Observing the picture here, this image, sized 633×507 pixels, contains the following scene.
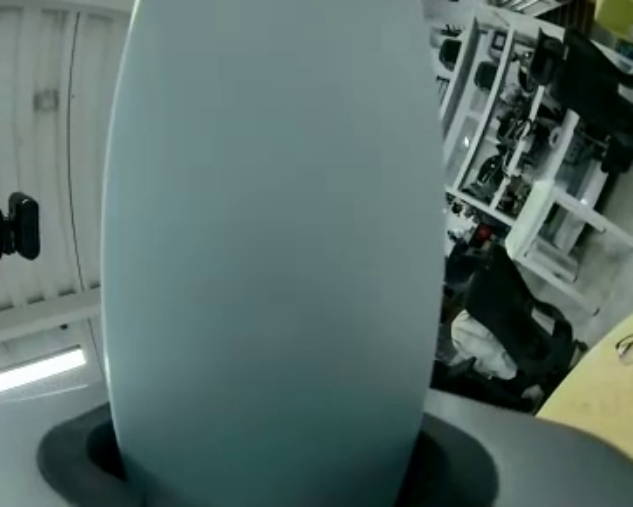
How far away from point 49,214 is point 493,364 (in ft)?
9.60

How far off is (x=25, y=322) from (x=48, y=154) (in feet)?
4.17

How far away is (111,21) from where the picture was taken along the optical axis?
0.93 metres

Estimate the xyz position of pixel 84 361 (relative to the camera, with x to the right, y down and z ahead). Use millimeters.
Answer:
(-1887, 941, 1610)

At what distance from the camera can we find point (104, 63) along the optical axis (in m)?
1.04

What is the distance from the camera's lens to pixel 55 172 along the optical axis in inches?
44.34

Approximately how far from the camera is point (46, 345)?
155.3 centimetres

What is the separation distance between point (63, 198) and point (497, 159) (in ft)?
12.93

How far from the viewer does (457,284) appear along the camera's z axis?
1.38m

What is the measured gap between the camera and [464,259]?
4.608ft

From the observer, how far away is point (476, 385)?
4.865ft

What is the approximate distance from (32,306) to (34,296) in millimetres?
88

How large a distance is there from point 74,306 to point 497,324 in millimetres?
2827

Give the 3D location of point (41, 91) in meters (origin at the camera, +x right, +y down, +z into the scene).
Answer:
(-1.497, -0.926, 0.838)

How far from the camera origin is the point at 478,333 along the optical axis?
1484 mm

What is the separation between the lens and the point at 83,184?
4.316 ft

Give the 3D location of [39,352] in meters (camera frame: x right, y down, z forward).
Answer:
(-2.426, 0.943, 1.512)

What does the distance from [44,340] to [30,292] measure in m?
0.56
